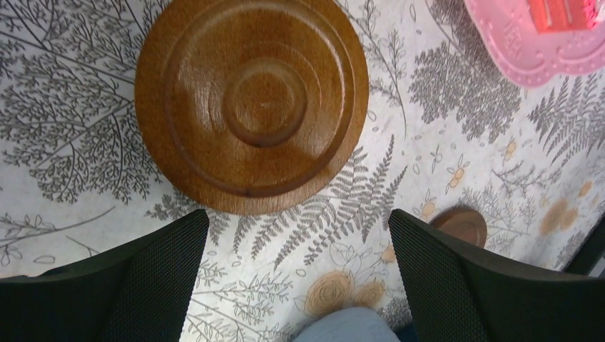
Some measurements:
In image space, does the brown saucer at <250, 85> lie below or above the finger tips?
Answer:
above
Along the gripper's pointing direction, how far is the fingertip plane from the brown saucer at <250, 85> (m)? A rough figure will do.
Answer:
0.04
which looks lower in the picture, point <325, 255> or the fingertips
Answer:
point <325, 255>
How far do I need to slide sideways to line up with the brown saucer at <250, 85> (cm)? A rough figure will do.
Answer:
2 left
